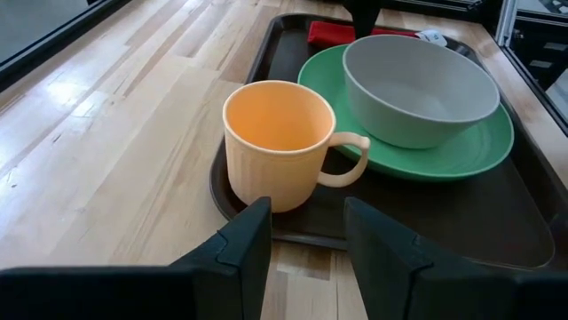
- How far ahead of the fingertips is the cup near (279, 116), measured along the gripper's pointing direction?
A) 26.5 cm
B) 6.5 cm
C) 10.4 cm
D) 16.6 cm
- D) 16.6 cm
- Does the cup near (279, 116) sit on the left-hand side of the gripper in this picture?
A) Yes
B) No
- A) Yes
- Vertically, in the tool's frame, how far is it from the tool tip's line to the cup near (279, 116)?
- 0.4 cm up
